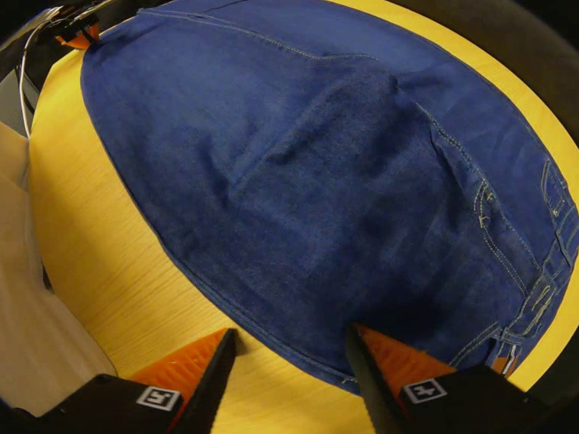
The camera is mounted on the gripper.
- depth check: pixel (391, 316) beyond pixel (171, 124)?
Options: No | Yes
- No
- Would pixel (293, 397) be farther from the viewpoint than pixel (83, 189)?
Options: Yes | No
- No
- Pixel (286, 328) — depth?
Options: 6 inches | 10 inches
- 6 inches
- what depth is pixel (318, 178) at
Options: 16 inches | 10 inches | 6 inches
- 6 inches
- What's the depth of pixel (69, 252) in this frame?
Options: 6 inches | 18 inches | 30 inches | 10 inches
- 6 inches
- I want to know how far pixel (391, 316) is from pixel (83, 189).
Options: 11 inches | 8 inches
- 11 inches
